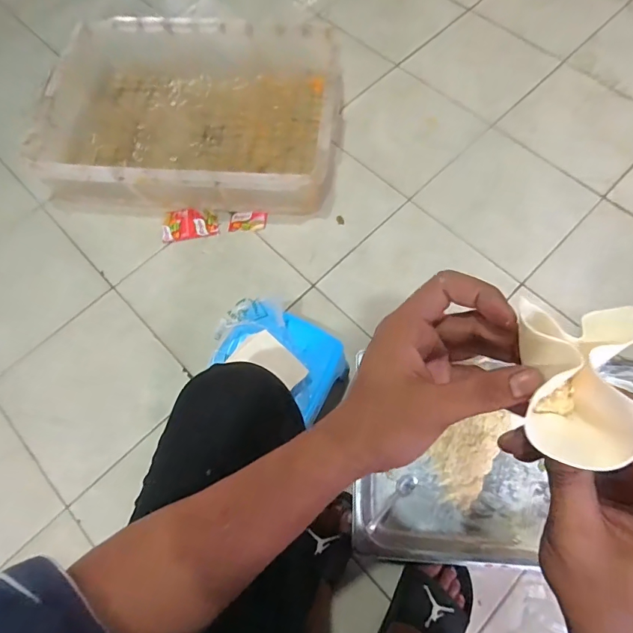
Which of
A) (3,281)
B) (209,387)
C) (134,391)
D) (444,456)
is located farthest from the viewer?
(3,281)

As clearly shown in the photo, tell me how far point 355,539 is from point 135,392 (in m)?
0.488

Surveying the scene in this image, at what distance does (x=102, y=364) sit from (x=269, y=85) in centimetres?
82.3

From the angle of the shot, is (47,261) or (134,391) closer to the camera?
(134,391)

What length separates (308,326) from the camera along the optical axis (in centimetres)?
70.4

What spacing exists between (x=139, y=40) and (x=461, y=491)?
4.409 feet

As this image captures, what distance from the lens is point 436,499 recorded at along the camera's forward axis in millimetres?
712

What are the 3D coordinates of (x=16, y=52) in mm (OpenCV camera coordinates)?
(-925, -814, 1299)

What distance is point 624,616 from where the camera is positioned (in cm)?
21.4

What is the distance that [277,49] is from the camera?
1.060 metres

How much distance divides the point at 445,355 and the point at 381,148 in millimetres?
876

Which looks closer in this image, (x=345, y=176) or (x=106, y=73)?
(x=345, y=176)

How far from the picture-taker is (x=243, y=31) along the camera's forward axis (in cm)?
104.5

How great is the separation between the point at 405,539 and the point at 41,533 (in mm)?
619

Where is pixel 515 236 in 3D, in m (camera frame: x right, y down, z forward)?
(0.432, -0.173, 0.918)

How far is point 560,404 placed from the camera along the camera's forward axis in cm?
21.7

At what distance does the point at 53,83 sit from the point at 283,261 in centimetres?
70.9

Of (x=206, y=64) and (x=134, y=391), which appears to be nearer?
(x=134, y=391)

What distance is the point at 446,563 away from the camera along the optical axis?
66.5 cm

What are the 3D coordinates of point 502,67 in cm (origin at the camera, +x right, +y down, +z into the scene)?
(48.6, -65.0, 110.3)

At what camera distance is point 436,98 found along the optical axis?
1.069 metres

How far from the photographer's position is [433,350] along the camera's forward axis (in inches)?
10.39

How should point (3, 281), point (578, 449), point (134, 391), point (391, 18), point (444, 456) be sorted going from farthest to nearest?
point (391, 18) → point (3, 281) → point (134, 391) → point (444, 456) → point (578, 449)
